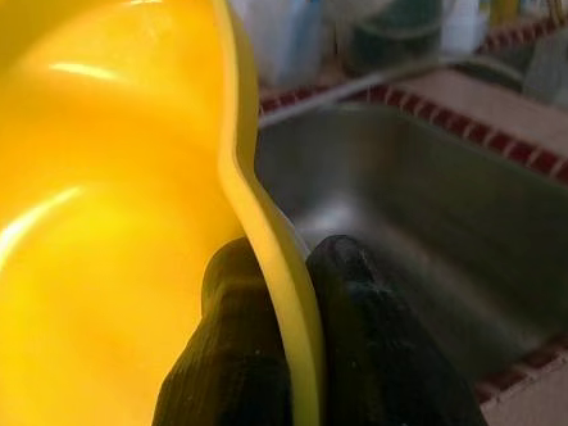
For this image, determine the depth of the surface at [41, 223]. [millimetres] I'd say 139 millimetres.
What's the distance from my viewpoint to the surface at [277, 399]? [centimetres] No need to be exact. Looks like 6 centimetres.
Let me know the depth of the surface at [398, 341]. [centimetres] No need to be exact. 6 centimetres.
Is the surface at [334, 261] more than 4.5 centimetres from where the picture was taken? yes
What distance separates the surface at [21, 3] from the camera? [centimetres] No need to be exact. It's roughly 11 centimetres from the lens.
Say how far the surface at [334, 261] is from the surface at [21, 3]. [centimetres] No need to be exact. Roughly 9 centimetres.
